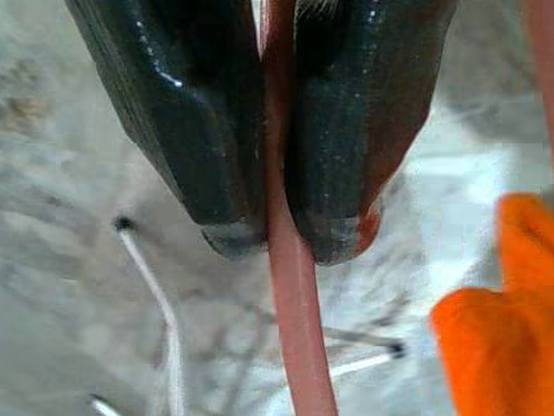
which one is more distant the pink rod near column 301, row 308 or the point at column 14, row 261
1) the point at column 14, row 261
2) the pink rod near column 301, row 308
1
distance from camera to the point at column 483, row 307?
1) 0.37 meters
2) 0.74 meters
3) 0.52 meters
1
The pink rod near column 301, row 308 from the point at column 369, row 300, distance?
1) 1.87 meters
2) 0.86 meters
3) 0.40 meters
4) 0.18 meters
2
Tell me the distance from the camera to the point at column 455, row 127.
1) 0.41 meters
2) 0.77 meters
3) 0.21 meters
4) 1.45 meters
2
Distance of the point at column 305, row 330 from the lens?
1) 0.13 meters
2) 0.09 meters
2
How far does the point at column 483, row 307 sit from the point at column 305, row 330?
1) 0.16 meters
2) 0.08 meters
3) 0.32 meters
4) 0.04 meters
3
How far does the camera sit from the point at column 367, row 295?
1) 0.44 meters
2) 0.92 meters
2
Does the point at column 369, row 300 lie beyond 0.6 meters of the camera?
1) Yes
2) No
1
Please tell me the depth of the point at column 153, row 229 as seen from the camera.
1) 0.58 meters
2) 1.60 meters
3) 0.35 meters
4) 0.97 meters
4
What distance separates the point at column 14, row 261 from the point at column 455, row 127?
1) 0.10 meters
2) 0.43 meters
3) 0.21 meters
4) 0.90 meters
4
